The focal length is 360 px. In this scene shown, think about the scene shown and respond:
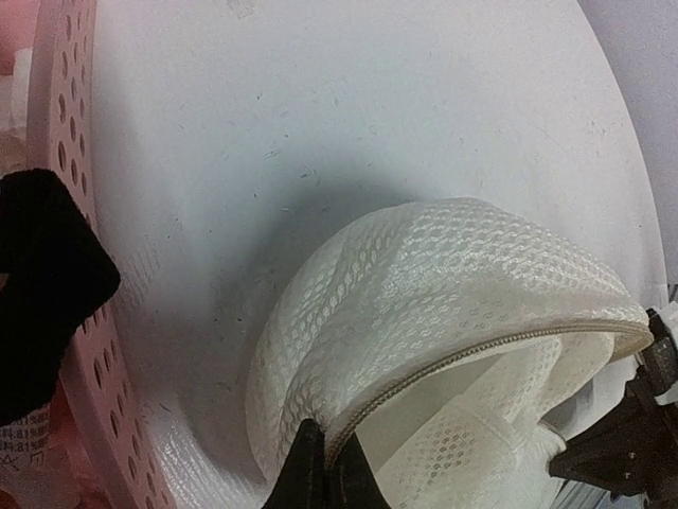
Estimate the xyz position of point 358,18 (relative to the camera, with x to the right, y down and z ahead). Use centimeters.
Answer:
(1.7, -13.6, 18.4)

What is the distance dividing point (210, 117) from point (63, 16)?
0.09m

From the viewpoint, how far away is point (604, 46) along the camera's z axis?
0.35m

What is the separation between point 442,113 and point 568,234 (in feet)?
0.48

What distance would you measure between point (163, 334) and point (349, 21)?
0.622 ft

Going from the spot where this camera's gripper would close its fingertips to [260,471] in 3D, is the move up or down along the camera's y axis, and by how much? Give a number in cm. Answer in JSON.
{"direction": "down", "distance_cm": 5.0}

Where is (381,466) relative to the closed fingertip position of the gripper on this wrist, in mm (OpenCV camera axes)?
(29, 63, 76)

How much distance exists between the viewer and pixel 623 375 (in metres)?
0.29

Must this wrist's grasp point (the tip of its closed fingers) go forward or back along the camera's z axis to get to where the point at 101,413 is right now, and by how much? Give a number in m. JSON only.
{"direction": "back", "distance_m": 0.026}

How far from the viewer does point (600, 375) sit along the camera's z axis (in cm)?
26.2

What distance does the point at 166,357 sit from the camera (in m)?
0.13

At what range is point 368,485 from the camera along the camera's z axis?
0.06 metres

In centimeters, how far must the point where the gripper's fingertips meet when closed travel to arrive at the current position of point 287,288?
7.3

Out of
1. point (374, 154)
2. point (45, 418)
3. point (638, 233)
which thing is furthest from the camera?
point (638, 233)

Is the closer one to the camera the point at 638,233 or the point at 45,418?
the point at 45,418

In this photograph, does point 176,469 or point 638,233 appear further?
point 638,233

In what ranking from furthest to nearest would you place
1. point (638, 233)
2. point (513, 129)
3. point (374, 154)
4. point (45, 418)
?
point (638, 233) → point (513, 129) → point (374, 154) → point (45, 418)

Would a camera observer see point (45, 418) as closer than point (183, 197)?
Yes

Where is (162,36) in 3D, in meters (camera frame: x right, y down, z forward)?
(-0.081, -0.102, 0.141)

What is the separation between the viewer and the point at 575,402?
0.24m

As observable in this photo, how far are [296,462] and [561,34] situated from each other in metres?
0.44

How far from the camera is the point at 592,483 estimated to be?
0.18 metres

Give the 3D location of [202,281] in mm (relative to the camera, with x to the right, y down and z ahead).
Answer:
(-52, 13, 143)

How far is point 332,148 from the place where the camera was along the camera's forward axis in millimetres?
170

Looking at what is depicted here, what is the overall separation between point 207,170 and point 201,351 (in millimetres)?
76

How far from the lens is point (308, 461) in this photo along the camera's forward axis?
0.07m

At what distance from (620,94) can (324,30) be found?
424 millimetres
